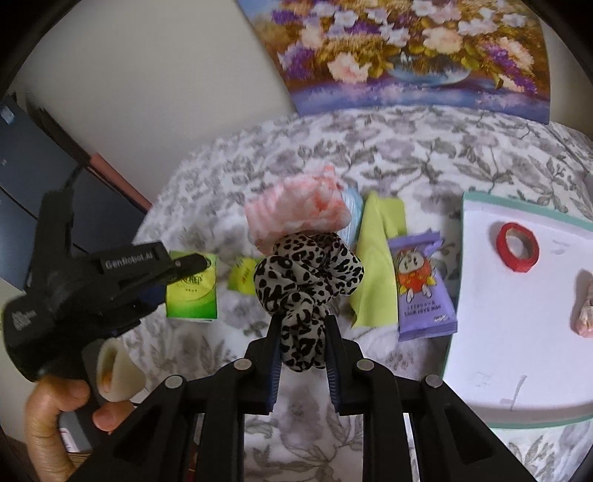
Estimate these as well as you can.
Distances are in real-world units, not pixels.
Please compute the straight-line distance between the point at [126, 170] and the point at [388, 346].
61.8 inches
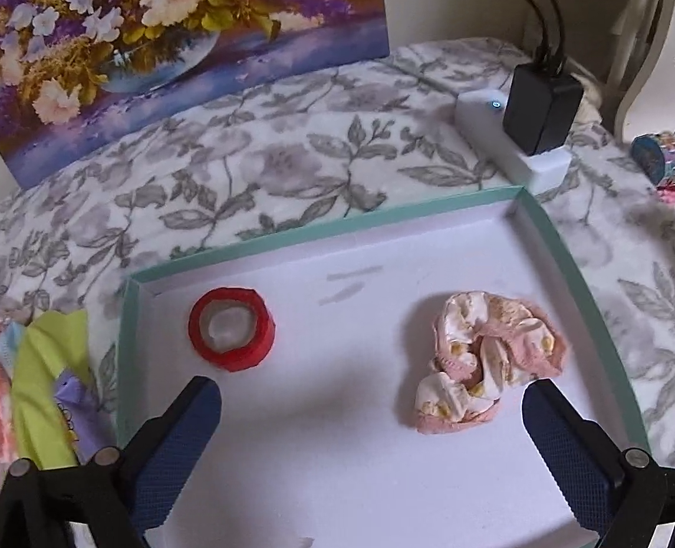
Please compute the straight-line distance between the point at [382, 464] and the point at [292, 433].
2.1 inches
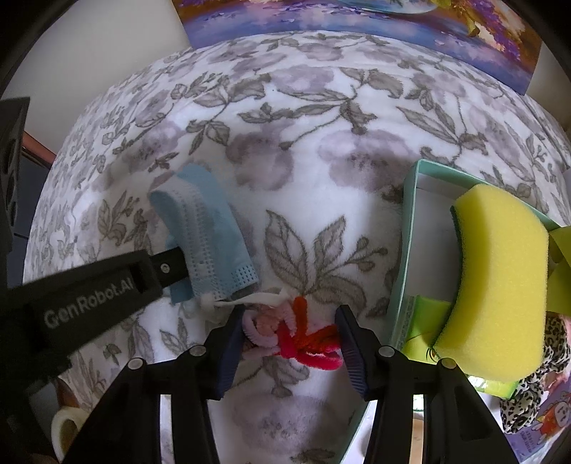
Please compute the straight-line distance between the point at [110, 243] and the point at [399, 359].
10.0 inches
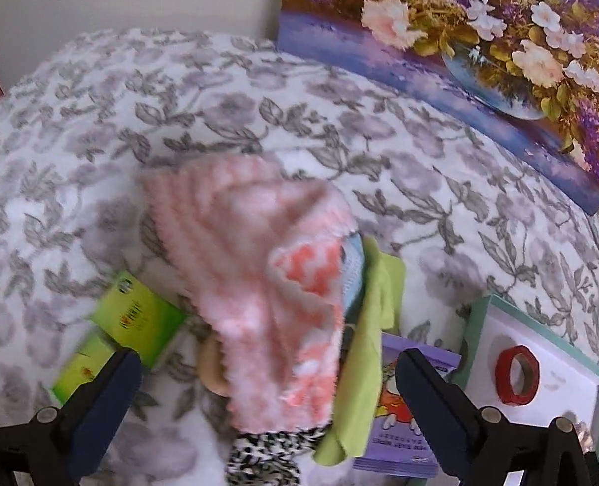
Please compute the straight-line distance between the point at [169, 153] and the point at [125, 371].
10.0 inches
